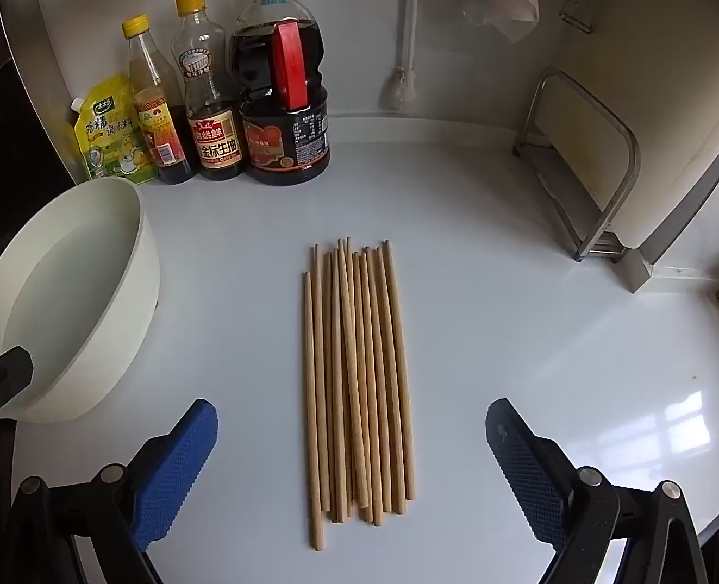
Input: I'd like to know the distance between the basin located at (68, 296) and the brush located at (404, 88). Measure in millimetres.
Output: 474
Input: camera to the basin located at (68, 296) distance pls
Measure in millimetres.
Output: 267
Input: Q: distance between pixel (424, 368) and the metal rack located at (584, 165)? Measure in millimetres.
Output: 302
Input: Measure pixel (564, 244) to pixel (113, 526), straight line. Measure in millimetres.
Output: 447
Input: Could you check which is nearer to the camera, pixel (424, 368) or the brush located at (404, 88)?
Output: pixel (424, 368)
Input: How far back from the lens is the metal rack located at (584, 165)? Measure in millimetres.
Output: 306
Input: dist pixel (148, 493) to pixel (526, 214)? Measure in millimetres.
Output: 437
Input: Between pixel (247, 72) and pixel (113, 526), which is at greater depth?
Output: pixel (247, 72)
